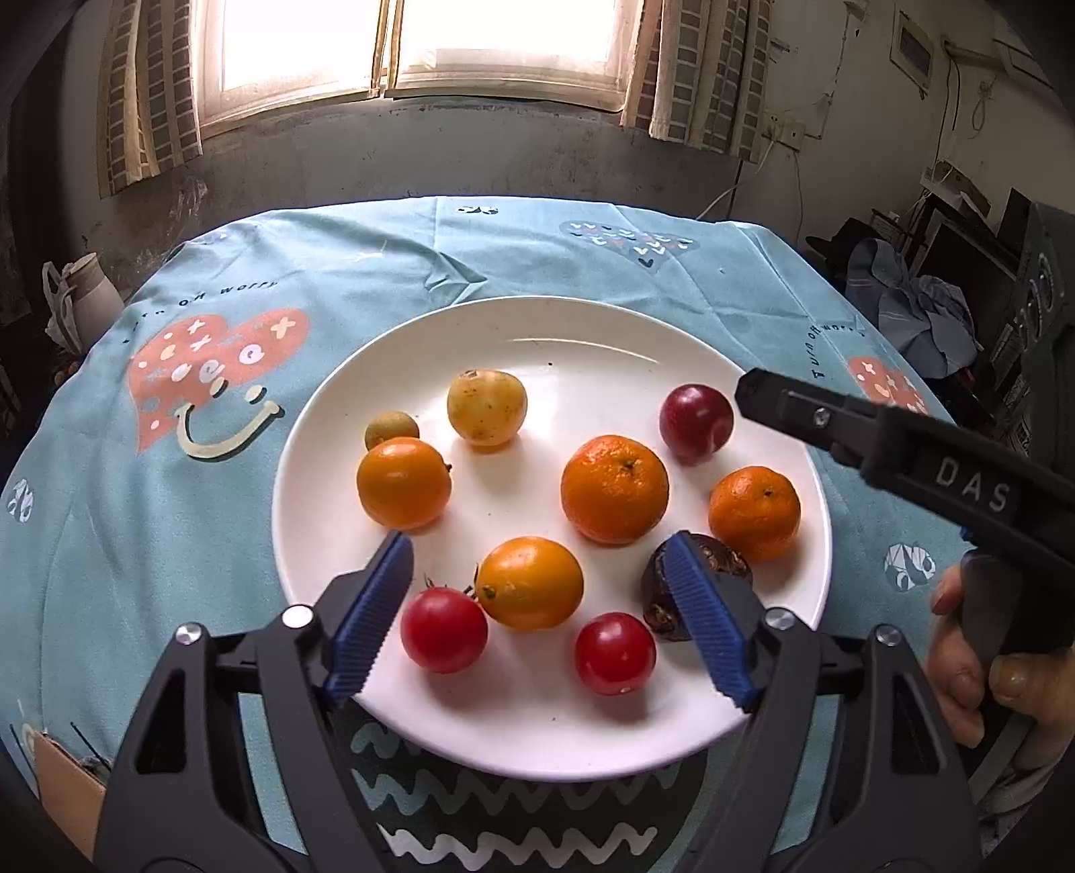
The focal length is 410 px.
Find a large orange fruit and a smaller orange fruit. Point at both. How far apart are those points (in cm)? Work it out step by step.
Large orange fruit: pixel (613, 483), depth ≈ 15.4 cm
Smaller orange fruit: pixel (404, 483), depth ≈ 15.3 cm
Gap across the image ≈ 8.0 cm
Depth gap = 15.4 - 15.3 = 0.1 cm
Distance = √(gap across the image² + depth gap²) = √(8.0² + 0.1²) = 8.0 cm
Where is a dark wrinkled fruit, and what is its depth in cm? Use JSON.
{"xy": [662, 616], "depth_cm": 13.6}
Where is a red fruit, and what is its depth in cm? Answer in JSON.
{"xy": [696, 414], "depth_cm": 19.1}
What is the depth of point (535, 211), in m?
0.461
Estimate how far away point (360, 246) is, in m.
0.353
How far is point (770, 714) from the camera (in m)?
0.046
